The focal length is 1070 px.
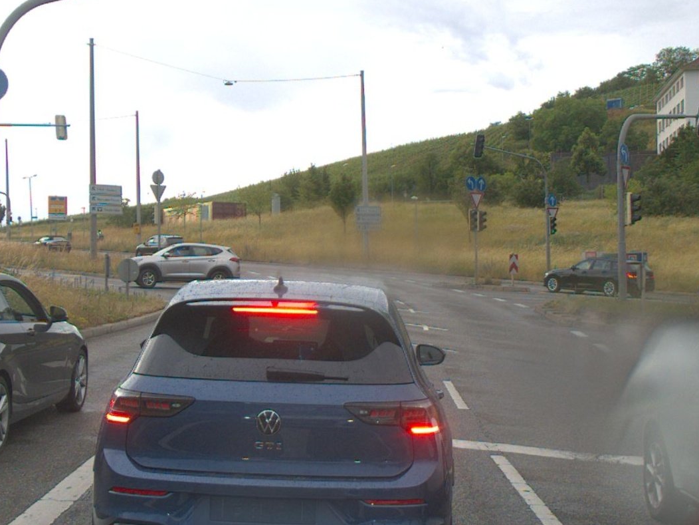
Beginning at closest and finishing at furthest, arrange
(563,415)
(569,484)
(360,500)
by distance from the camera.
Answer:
(360,500) < (569,484) < (563,415)

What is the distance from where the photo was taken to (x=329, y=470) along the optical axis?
467 centimetres

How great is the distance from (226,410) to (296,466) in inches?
15.0

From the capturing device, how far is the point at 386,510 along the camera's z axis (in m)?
4.64

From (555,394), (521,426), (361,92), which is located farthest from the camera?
(361,92)

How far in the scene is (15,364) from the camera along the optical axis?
877 cm

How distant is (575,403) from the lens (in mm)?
13368

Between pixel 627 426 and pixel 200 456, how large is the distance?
7.75m

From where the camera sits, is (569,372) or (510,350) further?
(510,350)

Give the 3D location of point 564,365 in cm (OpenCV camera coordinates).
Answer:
(360, 164, 1824)

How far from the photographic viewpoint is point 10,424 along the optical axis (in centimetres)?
857

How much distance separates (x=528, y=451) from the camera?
379 inches

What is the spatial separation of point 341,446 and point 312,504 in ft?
0.88

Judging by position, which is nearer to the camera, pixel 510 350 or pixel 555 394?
pixel 555 394

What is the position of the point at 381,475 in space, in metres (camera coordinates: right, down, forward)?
(0.14, 0.89, 4.70)

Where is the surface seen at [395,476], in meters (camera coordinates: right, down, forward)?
(0.20, 0.89, 4.69)

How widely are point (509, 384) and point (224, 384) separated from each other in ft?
35.6

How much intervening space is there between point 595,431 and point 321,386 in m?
6.95

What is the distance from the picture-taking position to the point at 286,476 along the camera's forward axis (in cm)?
460

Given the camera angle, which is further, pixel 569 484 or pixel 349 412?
pixel 569 484

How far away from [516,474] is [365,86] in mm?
61104

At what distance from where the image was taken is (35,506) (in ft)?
21.8

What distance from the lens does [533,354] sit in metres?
19.7
